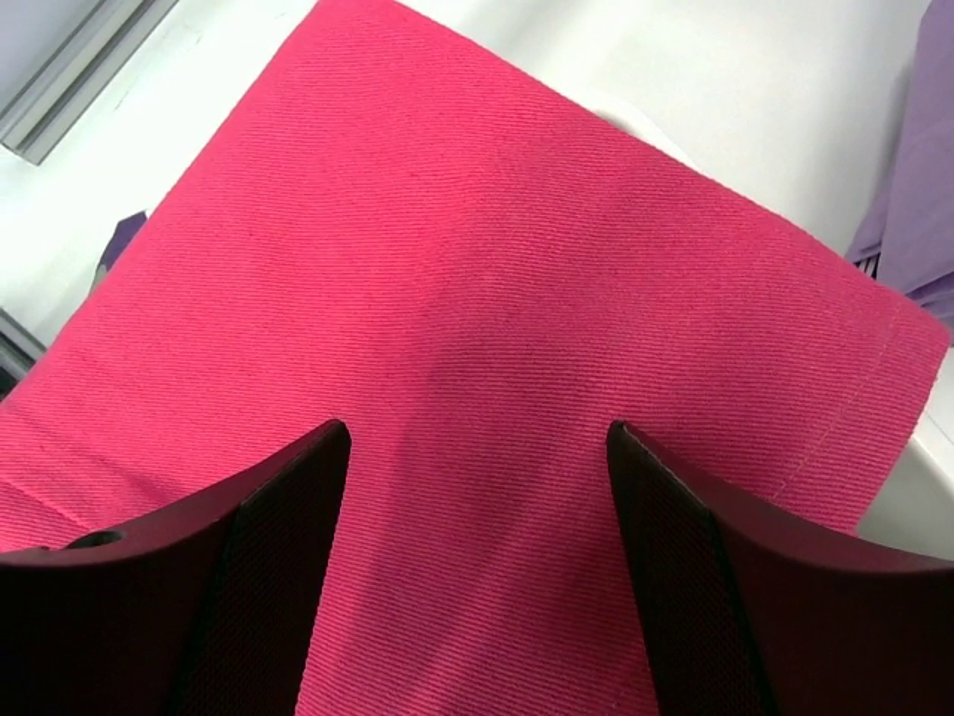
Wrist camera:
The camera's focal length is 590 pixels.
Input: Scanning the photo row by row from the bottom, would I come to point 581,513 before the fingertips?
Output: yes
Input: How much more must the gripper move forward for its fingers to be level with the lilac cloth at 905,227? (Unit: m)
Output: 0.146 m
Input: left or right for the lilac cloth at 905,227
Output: right
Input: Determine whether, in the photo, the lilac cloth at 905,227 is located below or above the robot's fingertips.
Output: above
